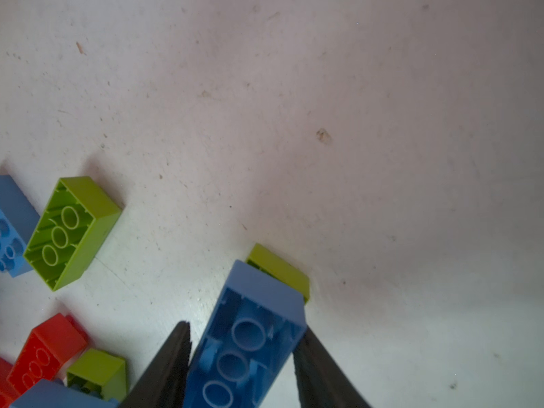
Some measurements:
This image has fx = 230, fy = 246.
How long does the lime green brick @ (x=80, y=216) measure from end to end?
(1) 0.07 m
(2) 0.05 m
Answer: (1) 0.07 m
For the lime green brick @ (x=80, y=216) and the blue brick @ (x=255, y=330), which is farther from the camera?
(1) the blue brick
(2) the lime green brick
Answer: (2) the lime green brick
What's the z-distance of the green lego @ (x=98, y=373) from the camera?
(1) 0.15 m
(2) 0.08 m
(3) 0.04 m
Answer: (1) 0.15 m
